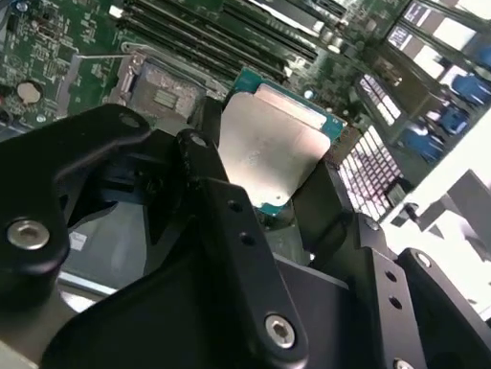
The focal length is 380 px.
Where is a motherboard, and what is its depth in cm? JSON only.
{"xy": [119, 16], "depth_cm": 29.6}
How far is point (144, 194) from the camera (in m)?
0.106
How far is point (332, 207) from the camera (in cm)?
12.9
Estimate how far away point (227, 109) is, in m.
0.135
